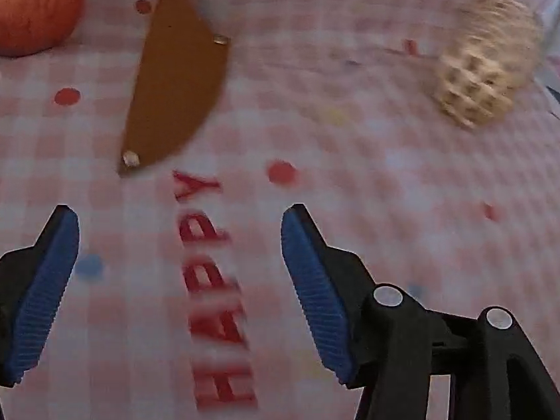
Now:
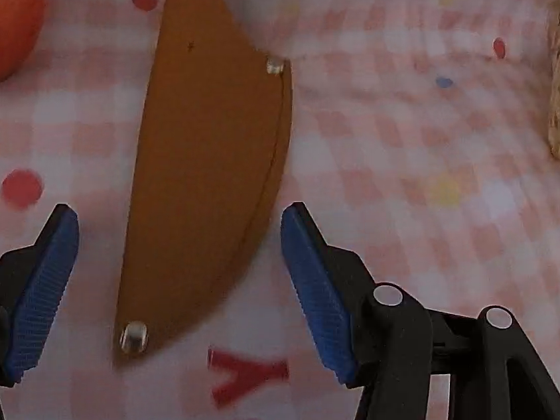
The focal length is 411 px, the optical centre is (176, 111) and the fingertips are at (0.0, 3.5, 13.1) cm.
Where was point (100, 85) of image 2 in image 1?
[112, 61]
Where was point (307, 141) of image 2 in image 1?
[246, 104]
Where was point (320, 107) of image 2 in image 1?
[256, 82]
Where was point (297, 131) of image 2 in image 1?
[238, 97]
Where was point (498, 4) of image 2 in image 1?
[403, 12]
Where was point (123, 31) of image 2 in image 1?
[128, 26]
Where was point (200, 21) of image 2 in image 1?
[176, 21]
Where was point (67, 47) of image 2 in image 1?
[93, 35]
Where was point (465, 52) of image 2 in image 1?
[374, 47]
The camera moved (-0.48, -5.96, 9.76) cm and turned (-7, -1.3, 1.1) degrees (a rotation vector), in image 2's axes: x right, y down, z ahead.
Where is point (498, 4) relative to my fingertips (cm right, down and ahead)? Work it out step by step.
In image 1: (403, 12)
Lens distortion: too large to triangulate
Depth by eye: about 19.7 cm
Right of the camera: about 20.7 cm
Down from the camera: about -6.9 cm
Offset = (right, down, depth) - fingertips = (20.7, -6.9, 19.7) - (0.0, 3.5, 13.1) = (20.7, -10.4, 6.6) cm
Between the fingers? no
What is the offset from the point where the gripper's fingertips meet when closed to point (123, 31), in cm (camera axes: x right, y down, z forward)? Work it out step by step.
In image 1: (128, 26)
Lens distortion: small
With the camera's turn undone = (128, 26) rotated by (7, 1.3, -1.1) degrees = (134, -27)
Disparity in y = -27 - 31 = -58 px
Pixels from centre = -27 - 111 = -138 px
Depth = (focal length * move down - pixels from centre * move ahead) / disparity = (411 * (-5.96) - (-138) * 9.76) / (-58) = (-2449.56 - (-1346.88)) / (-58) = -1102.68 / (-58) = 19.0 cm
Right of the camera = (x - centre x) * depth / focal length = (123 - 176) * 19.0 / 411 = -2.5 cm
Down from the camera = (y - centre y) * depth / focal length = (31 - 111) * 19.0 / 411 = -3.7 cm
Offset = (right, down, depth) - fingertips = (-2.5, -3.7, 19.0) - (0.0, 3.5, 13.1) = (-2.5, -7.2, 5.9) cm
Between the fingers? no
